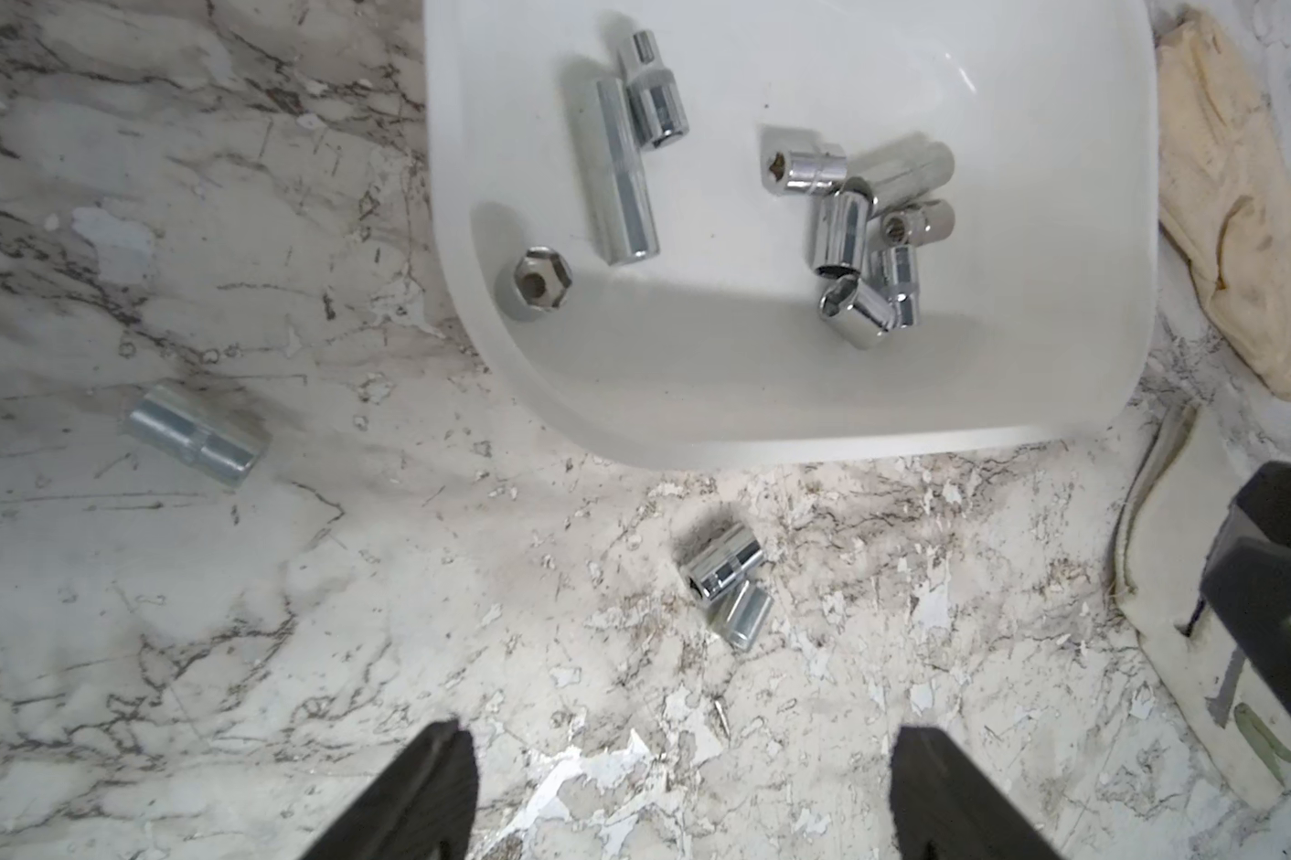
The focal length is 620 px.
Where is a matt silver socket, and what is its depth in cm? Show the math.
Position in the image: (846, 209)
Endpoints: (837, 276), (845, 192)
Size in pixels = √((845 − 837)² + (276 − 192)²) = 84 px
Real size ≈ 2.8 cm
Distance = focal length × real size / size in pixels = 620 × 2.8 / 84 = 20.7 cm
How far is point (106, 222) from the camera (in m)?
0.14
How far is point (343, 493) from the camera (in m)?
0.16
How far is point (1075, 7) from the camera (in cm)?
21.6
